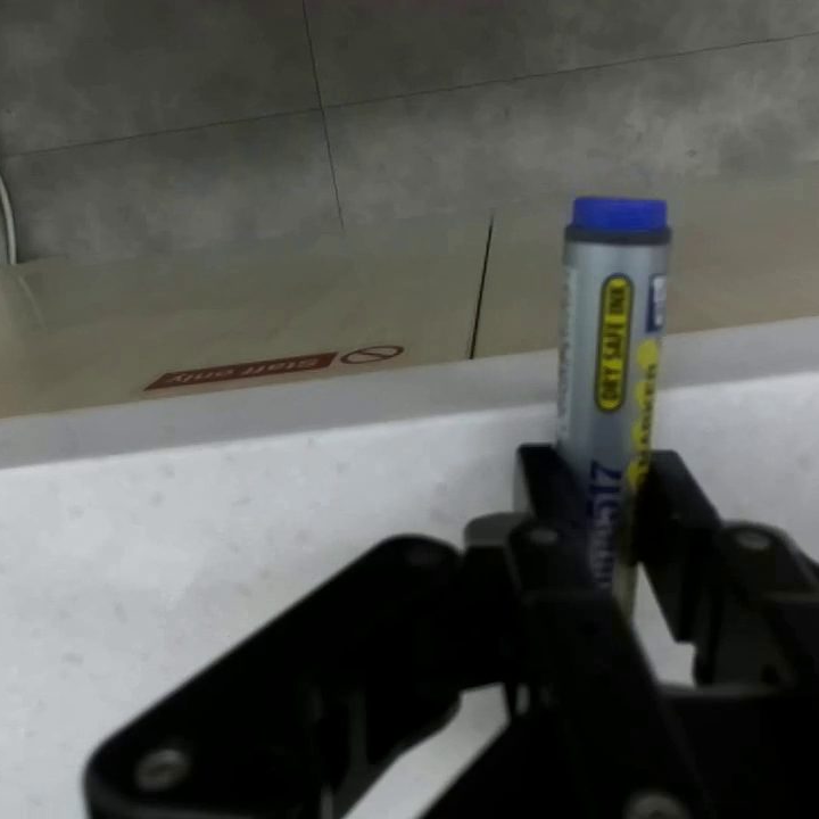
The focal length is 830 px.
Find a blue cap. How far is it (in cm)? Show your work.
Position in the image: (602, 212)
Endpoints: (574, 212), (667, 217)
Size in pixels = √((667 - 574)² + (217 - 212)²) = 93 px
Real size ≈ 1.6 cm
Distance from the camera = focal length · real size / size in pixels = 830 · 1.6 / 93 = 14.3 cm
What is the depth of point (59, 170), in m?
1.056
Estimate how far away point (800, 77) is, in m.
0.959
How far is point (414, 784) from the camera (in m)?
0.210
